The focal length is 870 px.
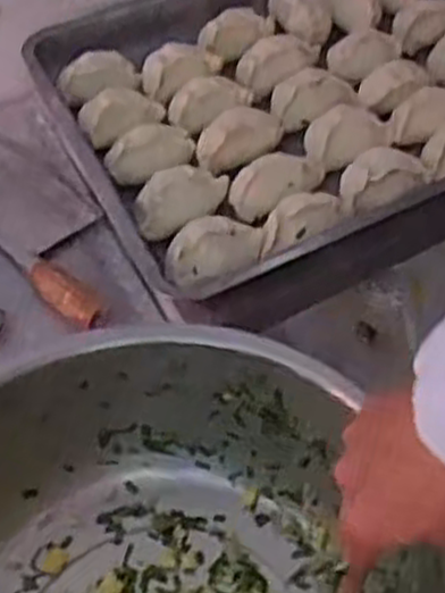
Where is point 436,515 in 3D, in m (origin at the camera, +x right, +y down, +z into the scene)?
(0.107, 0.107, 0.437)

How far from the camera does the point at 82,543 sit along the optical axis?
688 mm

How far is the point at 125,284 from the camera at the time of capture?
0.81m

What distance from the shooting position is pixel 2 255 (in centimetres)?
84.2

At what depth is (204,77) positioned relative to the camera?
0.86 m

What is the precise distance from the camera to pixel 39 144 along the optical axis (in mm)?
927

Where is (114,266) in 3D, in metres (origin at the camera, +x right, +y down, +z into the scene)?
(-0.103, -0.032, 0.875)

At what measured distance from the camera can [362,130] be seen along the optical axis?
0.83 m

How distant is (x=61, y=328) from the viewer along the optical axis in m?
0.78

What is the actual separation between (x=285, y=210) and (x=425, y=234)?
14.5cm

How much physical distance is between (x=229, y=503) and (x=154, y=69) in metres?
0.44

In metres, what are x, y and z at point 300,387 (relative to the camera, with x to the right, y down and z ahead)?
(0.056, 0.063, 0.622)

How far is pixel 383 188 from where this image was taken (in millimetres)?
788

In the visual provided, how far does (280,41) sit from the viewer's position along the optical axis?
89.8cm
